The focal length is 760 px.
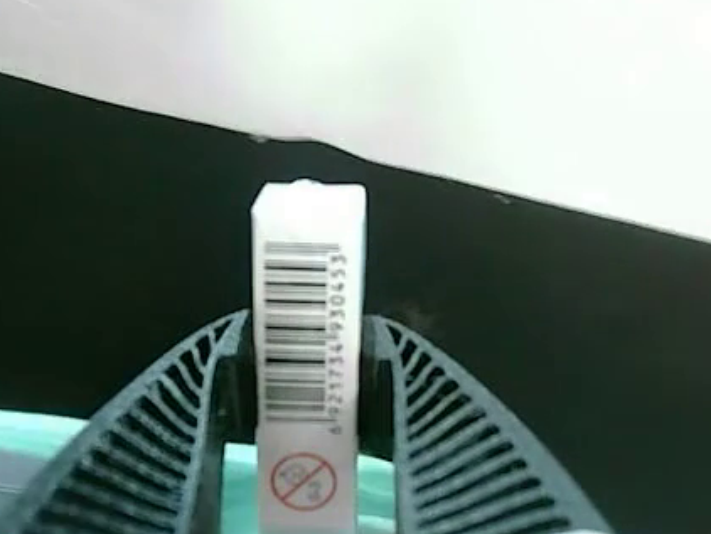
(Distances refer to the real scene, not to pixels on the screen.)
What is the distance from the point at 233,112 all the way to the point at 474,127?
0.652ft

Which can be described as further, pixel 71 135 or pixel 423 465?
pixel 71 135

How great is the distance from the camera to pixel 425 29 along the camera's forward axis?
0.450 m

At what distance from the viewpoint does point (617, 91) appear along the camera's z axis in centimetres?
42.7

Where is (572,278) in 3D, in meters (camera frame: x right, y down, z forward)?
(0.126, 0.007, 0.454)

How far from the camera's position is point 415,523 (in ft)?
0.293

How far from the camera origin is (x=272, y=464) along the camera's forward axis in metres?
0.131

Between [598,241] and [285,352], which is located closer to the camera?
[285,352]

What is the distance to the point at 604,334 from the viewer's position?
426mm

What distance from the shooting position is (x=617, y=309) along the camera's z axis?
435 mm

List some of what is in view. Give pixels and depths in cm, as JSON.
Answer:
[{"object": "white block", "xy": [309, 260], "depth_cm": 12.0}]

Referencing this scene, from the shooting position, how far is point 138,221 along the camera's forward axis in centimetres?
54.0

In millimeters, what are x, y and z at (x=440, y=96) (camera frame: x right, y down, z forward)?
(55, -109, 487)

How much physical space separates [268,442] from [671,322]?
0.349m

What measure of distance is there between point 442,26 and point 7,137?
396mm

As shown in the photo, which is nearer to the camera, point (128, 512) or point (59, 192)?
point (128, 512)

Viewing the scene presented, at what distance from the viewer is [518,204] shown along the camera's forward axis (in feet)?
1.634

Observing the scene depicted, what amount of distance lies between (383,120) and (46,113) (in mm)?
314
